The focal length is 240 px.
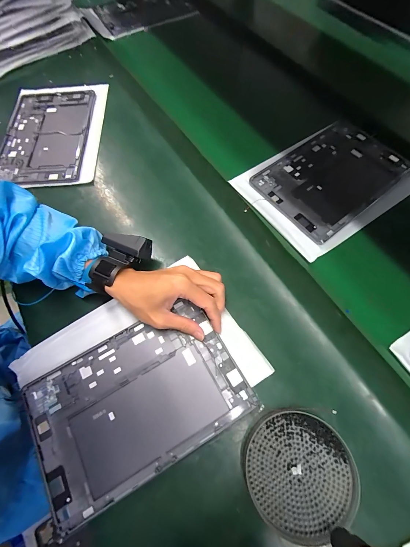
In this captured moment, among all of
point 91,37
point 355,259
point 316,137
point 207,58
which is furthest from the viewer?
point 207,58

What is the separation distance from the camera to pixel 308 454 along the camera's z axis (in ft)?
0.905

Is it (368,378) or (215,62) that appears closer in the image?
(368,378)

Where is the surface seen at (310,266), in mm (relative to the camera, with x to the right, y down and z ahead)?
(155, -10, 368)

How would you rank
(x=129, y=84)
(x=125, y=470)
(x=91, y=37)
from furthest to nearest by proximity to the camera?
(x=91, y=37) > (x=129, y=84) > (x=125, y=470)

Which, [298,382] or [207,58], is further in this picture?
[207,58]

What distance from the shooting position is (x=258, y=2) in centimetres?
78.7

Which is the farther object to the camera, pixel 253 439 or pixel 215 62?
pixel 215 62

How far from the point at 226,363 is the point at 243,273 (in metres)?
0.130

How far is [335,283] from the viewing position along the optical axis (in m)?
0.361

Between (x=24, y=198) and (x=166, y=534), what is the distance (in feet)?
1.496

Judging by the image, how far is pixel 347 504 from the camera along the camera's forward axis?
25.7cm

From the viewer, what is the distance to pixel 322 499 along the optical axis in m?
0.260

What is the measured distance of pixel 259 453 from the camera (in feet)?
0.907

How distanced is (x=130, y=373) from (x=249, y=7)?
1.167 m

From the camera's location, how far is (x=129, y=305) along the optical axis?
1.006 feet

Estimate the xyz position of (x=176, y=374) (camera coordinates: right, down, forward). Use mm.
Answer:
(-38, 131, 314)

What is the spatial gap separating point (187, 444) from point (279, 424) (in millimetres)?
109

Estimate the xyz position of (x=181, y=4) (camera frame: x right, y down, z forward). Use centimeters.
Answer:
(-7.3, -79.9, 73.2)

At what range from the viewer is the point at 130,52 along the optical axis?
63.6 cm

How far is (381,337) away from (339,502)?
19.2 centimetres

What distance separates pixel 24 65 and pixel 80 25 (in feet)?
0.564

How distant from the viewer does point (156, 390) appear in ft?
1.007
